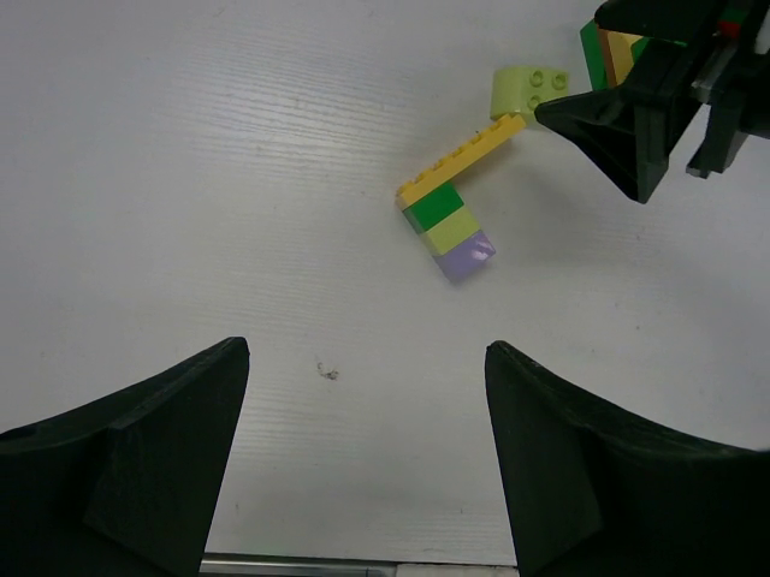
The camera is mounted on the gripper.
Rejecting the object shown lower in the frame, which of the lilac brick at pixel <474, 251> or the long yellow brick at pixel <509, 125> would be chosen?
The long yellow brick.
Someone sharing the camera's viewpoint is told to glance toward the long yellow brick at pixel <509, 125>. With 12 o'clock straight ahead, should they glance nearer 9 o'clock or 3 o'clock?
3 o'clock.
